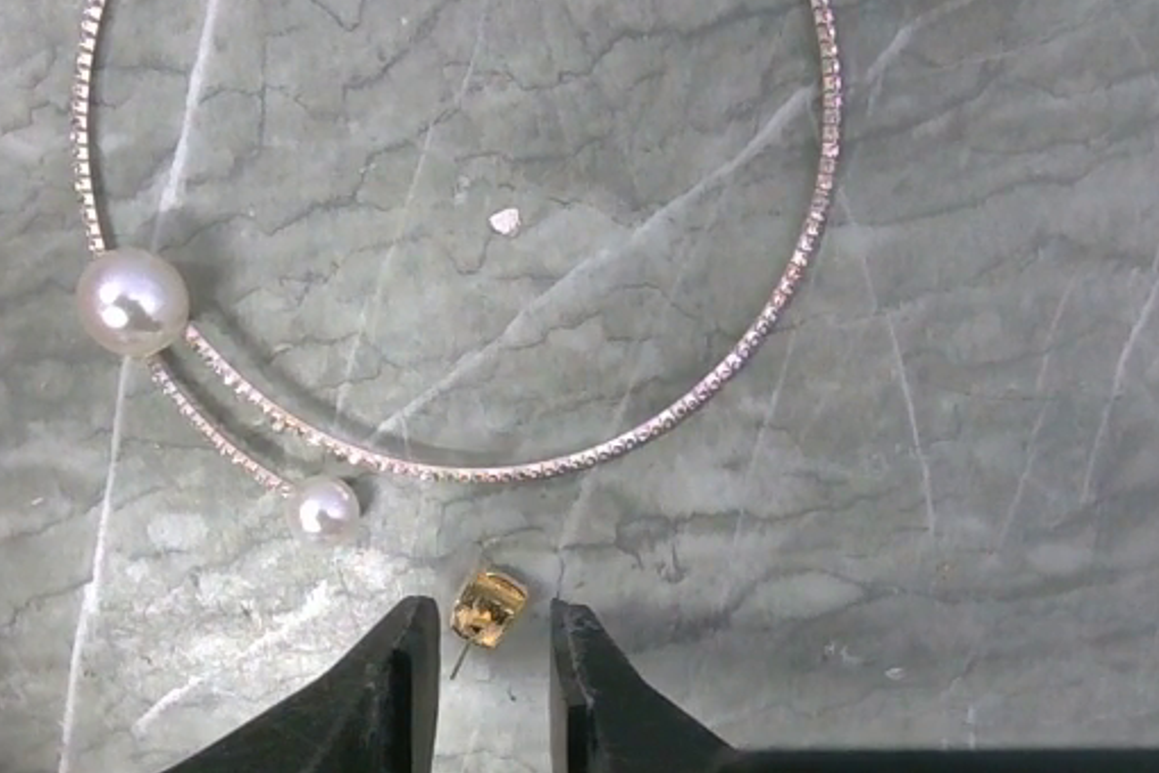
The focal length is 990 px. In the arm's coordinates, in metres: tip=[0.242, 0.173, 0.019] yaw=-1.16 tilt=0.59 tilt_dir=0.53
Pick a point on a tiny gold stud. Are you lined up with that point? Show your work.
Tiny gold stud: at (487, 603)
Spot straight below the gripper: (502, 599)
Gap right in the picture ≈ -0.003 m
Gap up in the picture ≈ -0.001 m
Picture right, in the arm's axes = (cos(yaw), sin(yaw)) = (cos(-1.16), sin(-1.16)) = (0.399, -0.917)
Picture up, in the arm's axes = (-sin(yaw), cos(yaw)) = (0.917, 0.399)
Move = gap right * picture right + gap up * picture up = -0.003 * (0.399, -0.917) + (-0.001) * (0.917, 0.399) = (-0.002, 0.002) m
Goal = tip + move = (0.242, 0.173) + (-0.002, 0.002) = (0.240, 0.175) m
Length of the move = sqrt((-0.002)^2 + 0.002^2) = 0.003 m
Lined up (within 0.02 m)? 0.003 < 0.02, so yes
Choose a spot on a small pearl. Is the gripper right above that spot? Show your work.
Small pearl: at (330, 508)
Spot straight below the gripper: (502, 599)
Gap right in the picture ≈ -0.026 m
Gap up in the picture ≈ 0.017 m
Picture right, in the arm's axes = (cos(yaw), sin(yaw)) = (cos(-1.16), sin(-1.16)) = (0.399, -0.917)
Picture up, in the arm's axes = (-sin(yaw), cos(yaw)) = (0.917, 0.399)
Move = gap right * picture right + gap up * picture up = -0.026 * (0.399, -0.917) + 0.017 * (0.917, 0.399) = (0.005, 0.031) m
Goal = tip + move = (0.242, 0.173) + (0.005, 0.031) = (0.247, 0.204) m
Length of the move = sqrt(0.005^2 + 0.031^2) = 0.031 m
Lined up (within 0.02 m)? 0.031 >= 0.02, so no
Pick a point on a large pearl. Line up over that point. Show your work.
Large pearl: at (135, 303)
Spot straight below the gripper: (502, 599)
Gap right in the picture ≈ -0.051 m
Gap up in the picture ≈ 0.048 m
Picture right, in the arm's axes = (cos(yaw), sin(yaw)) = (cos(-1.16), sin(-1.16)) = (0.399, -0.917)
Picture up, in the arm's axes = (-sin(yaw), cos(yaw)) = (0.917, 0.399)
Move = gap right * picture right + gap up * picture up = -0.051 * (0.399, -0.917) + 0.048 * (0.917, 0.399) = (0.024, 0.066) m
Goal = tip + move = (0.242, 0.173) + (0.024, 0.066) = (0.266, 0.239) m
Length of the move = sqrt(0.024^2 + 0.066^2) = 0.070 m
Already lined up (within 0.02 m)? 0.070 >= 0.02, so no
